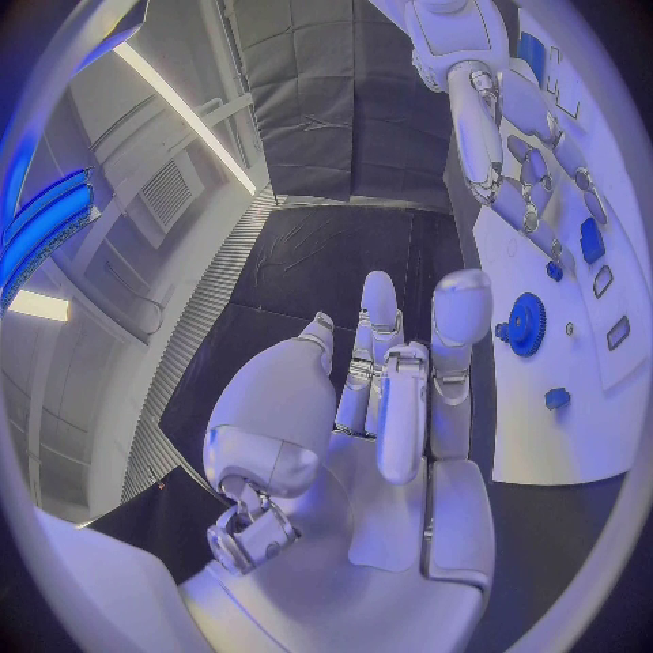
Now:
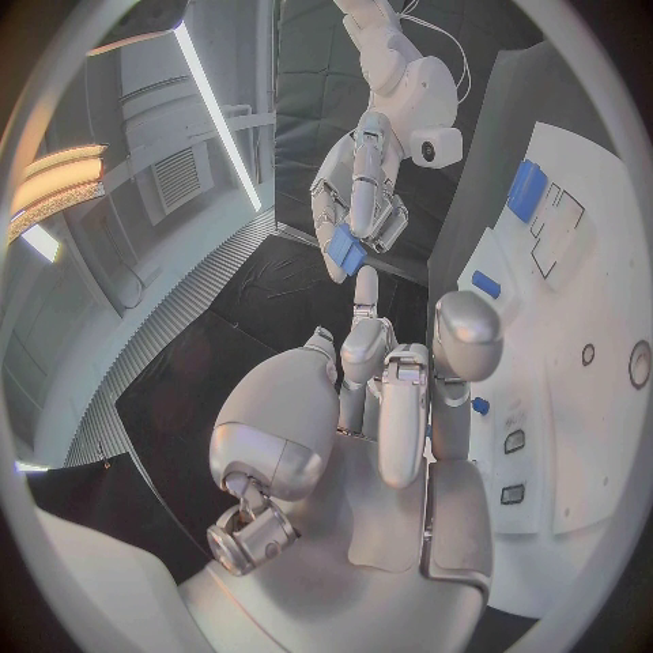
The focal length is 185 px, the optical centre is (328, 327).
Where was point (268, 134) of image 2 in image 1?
[245, 117]
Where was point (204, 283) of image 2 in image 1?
[219, 281]
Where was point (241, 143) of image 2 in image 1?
[221, 136]
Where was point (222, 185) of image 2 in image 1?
[212, 185]
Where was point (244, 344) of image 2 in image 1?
[271, 323]
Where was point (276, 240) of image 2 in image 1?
[280, 213]
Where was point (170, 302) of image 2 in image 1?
[191, 311]
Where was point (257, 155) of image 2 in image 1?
[240, 142]
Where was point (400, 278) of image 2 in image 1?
[415, 210]
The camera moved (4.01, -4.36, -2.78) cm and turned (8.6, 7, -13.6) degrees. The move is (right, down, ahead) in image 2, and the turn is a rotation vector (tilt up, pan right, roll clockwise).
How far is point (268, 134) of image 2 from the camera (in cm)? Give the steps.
Same point in image 1: (245, 117)
Lens distortion: too large to triangulate
Depth by eye ≈ 213.3 cm
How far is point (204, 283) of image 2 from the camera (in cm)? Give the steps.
Same point in image 1: (219, 281)
Lens distortion: too large to triangulate
Depth by eye ≈ 138.2 cm
